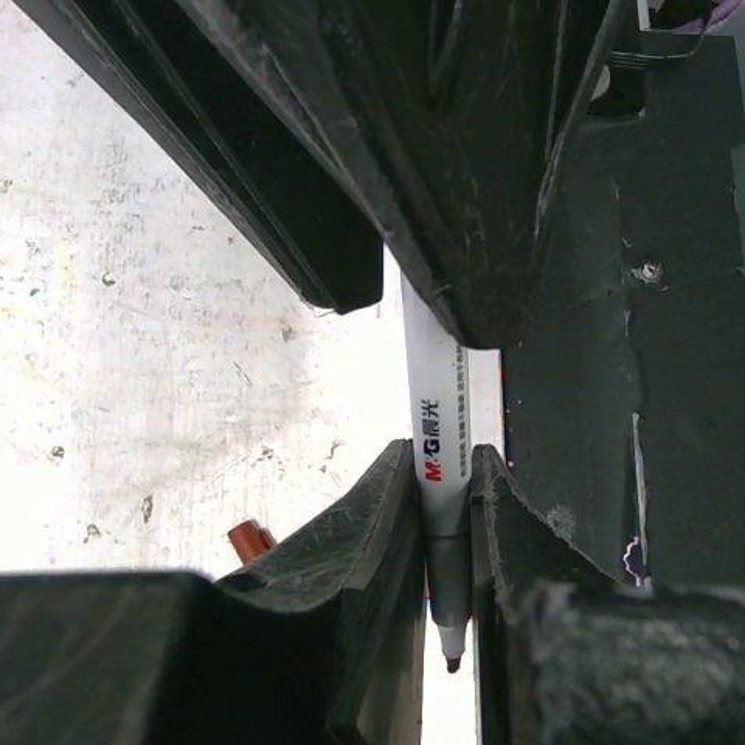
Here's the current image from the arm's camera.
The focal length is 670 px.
### Robot, how far are your fingertips from the marker at (433, 353), in centimeters?
About 4.7 centimetres.

